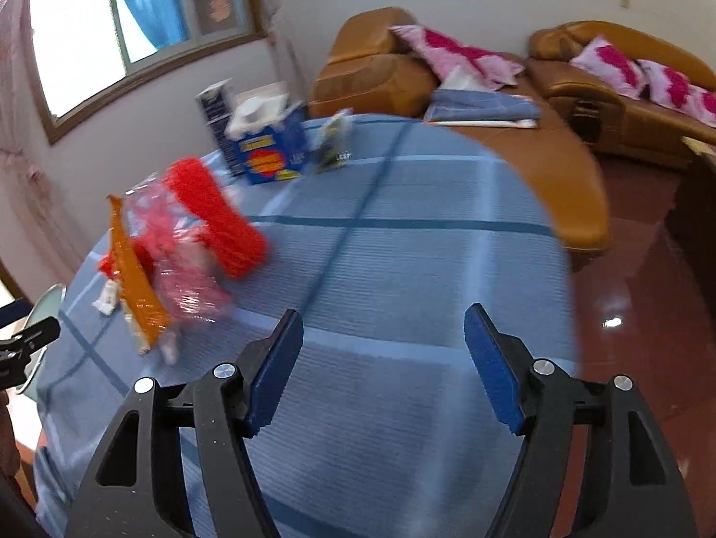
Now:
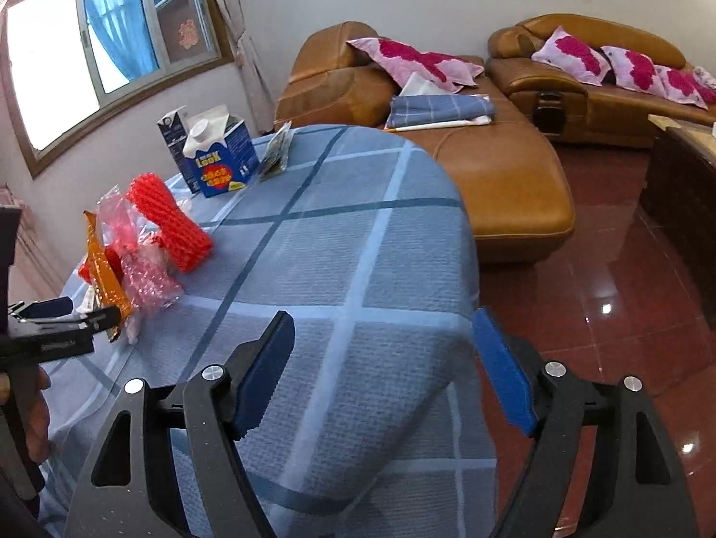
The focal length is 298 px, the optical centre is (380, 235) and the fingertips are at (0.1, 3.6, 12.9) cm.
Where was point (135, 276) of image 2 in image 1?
[172, 282]
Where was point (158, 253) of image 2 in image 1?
[202, 255]
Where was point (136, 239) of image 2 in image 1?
[173, 235]
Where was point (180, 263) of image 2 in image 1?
[230, 269]
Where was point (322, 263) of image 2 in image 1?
[416, 291]
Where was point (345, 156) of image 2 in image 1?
[418, 157]
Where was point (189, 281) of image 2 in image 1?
[243, 292]
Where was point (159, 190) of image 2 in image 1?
[204, 179]
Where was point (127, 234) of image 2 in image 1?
[163, 230]
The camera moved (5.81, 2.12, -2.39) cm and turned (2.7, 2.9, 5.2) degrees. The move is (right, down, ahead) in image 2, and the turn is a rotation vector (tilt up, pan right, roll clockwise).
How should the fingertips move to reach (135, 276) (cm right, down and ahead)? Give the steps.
Match in image 1: (172, 282)
Lens distortion: significant, but it mostly cancels in the depth
Corrected for the turn = (172, 282) rotated by (-2.7, -2.9, -5.2) degrees = (153, 319)
Disparity in y = 319 - 276 = 43 px
Pixels from centre = 319 - 235 = 84 px
Depth = (focal length * move down - pixels from centre * move ahead) / disparity = (298 * 2.12 - 84 * (-2.39)) / 43 = (631.76 - (-200.76)) / 43 = 832.52 / 43 = 19.4 cm
Right of the camera ≈ -21.6 cm
Down from the camera ≈ 3.6 cm
Offset = (right, down, depth) - fingertips = (-21.6, 3.6, 19.4) - (0.1, 3.6, 12.9) = (-21.7, 0.0, 6.5) cm
Between the fingers? no
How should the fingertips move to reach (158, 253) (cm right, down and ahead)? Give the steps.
Match in image 1: (202, 255)
Lens distortion: significant, but it mostly cancels in the depth
Corrected for the turn = (202, 255) rotated by (-2.7, -2.9, -5.2) degrees = (183, 287)
Disparity in y = 287 - 253 = 34 px
Pixels from centre = 287 - 235 = 52 px
Depth = (focal length * move down - pixels from centre * move ahead) / disparity = (298 * 2.12 - 52 * (-2.39)) / 34 = (631.76 - (-124.28)) / 34 = 756.04 / 34 = 22.2 cm
Right of the camera ≈ -20.9 cm
Down from the camera ≈ 1.7 cm
Offset = (right, down, depth) - fingertips = (-20.9, 1.7, 22.2) - (0.1, 3.6, 12.9) = (-21.0, -1.9, 9.3) cm
Between the fingers? no
